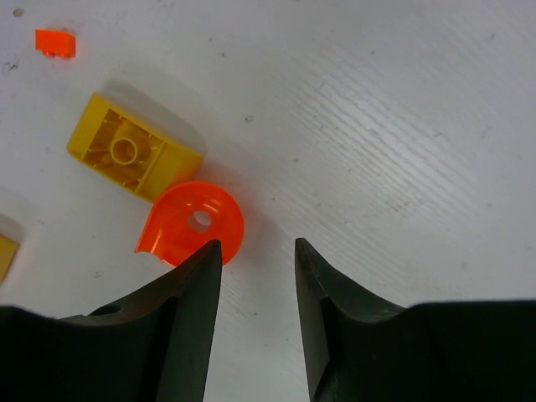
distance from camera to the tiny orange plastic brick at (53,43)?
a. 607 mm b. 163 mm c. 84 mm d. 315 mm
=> b
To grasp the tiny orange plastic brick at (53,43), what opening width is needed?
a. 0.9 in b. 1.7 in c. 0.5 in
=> c
